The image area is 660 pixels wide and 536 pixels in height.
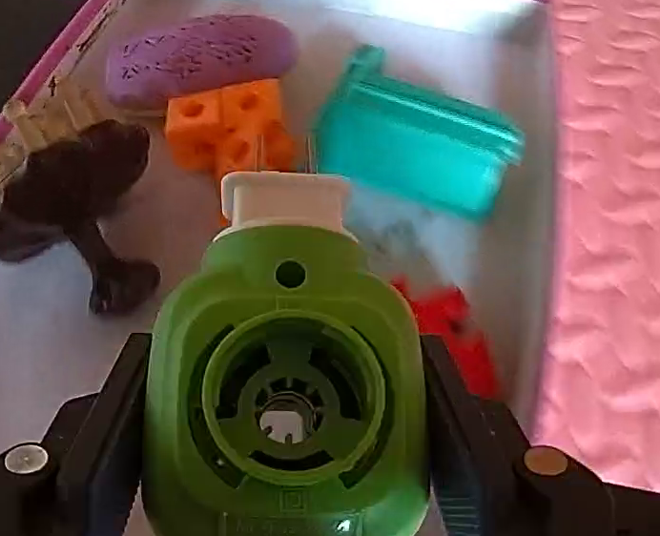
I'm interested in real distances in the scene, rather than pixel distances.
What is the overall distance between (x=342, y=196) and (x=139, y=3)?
0.175m

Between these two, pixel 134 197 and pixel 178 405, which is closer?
pixel 178 405

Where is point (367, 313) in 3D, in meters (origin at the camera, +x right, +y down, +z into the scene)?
(0.007, 0.008, 0.103)

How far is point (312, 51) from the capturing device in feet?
0.739

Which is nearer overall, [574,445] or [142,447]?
[142,447]

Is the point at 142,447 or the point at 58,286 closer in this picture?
the point at 142,447

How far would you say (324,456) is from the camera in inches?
3.64

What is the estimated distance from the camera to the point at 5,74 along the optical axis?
0.276 m

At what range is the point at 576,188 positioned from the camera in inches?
7.89

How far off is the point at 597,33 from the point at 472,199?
134 millimetres

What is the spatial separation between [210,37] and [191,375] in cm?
14.3

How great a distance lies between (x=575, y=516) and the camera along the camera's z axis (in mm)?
69

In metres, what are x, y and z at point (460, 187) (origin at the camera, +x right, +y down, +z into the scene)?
(0.040, -0.024, 0.174)

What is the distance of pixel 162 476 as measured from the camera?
90mm

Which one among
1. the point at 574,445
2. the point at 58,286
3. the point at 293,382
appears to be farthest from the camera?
the point at 58,286

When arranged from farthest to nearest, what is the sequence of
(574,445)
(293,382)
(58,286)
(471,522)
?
(58,286), (574,445), (293,382), (471,522)

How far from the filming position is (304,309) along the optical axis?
0.331 ft

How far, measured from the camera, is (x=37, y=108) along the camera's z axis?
14.5 centimetres

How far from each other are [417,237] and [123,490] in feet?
0.418

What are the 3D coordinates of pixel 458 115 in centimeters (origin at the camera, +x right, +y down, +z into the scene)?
(3.8, -4.4, 16.7)

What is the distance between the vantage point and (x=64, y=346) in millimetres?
171

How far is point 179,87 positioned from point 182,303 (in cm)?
11.6

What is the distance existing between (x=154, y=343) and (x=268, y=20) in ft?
0.477
